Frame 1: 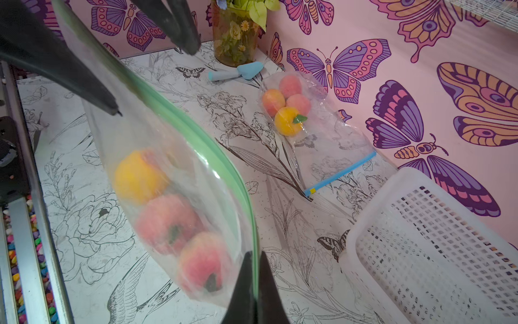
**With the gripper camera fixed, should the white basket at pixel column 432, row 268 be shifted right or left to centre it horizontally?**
left

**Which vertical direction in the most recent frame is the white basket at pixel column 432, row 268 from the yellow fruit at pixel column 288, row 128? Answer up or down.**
down

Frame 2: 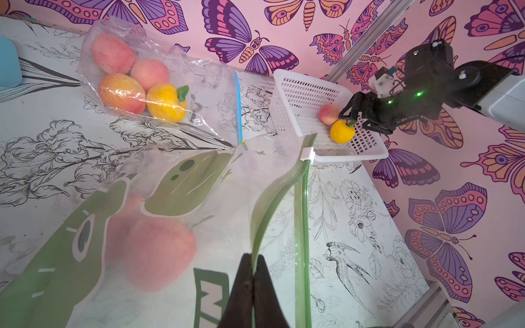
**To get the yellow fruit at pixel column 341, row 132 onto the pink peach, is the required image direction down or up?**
up

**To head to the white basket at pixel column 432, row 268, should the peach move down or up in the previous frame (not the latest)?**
down

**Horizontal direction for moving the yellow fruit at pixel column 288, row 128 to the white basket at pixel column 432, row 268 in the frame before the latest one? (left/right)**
right

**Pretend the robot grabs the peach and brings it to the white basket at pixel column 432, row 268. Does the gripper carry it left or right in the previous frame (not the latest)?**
right

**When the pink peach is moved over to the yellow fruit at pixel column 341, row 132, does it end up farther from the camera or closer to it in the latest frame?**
farther

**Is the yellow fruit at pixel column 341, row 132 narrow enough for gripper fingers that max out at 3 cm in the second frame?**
nope

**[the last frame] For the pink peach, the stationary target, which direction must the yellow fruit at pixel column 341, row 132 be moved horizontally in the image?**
left

